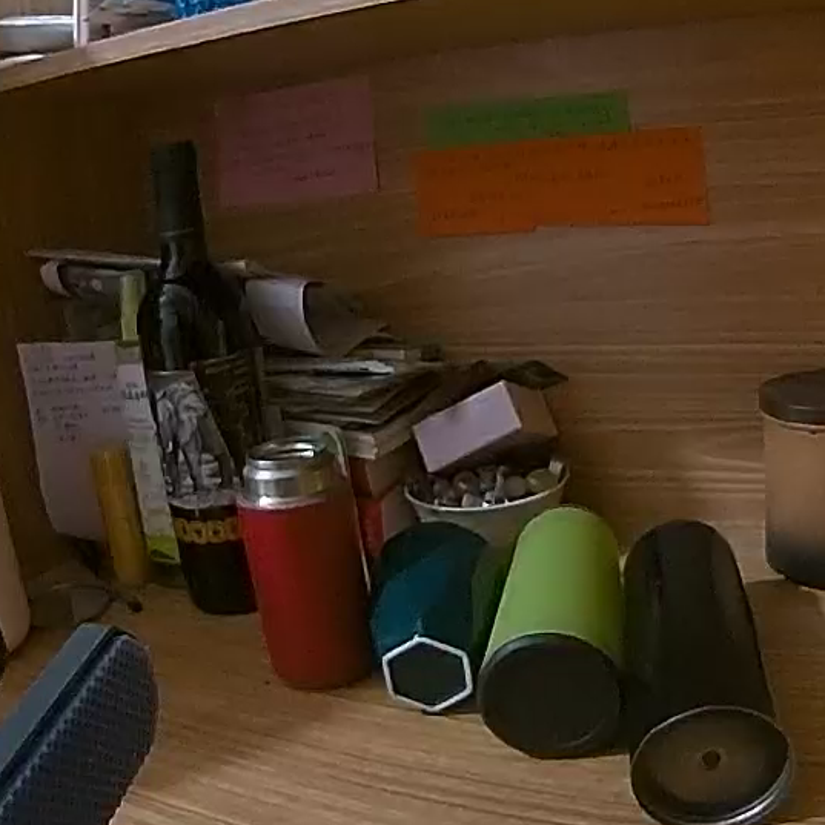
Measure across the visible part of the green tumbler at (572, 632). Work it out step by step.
Physical span ~ 5.9 cm
Edge pixels: (492, 632), (621, 632)
Apparent span = 621 - 492 = 129 px
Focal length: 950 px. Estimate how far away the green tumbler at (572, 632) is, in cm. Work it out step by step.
Depth = focal length * physical span / apparent span = 950 * 5.9 / 129 = 43.4 cm
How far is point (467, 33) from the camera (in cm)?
55.6
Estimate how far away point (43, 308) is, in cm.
64.1
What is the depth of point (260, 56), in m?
0.529
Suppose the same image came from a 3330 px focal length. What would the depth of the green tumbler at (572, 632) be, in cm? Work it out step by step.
Depth = focal length * physical span / apparent span = 3330 * 5.9 / 129 = 152.3 cm
